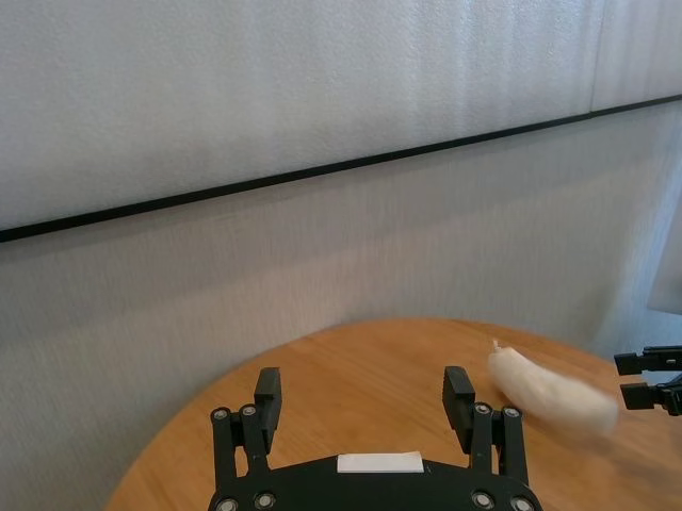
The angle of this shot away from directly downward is 67°.
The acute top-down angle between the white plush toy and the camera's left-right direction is 46°.
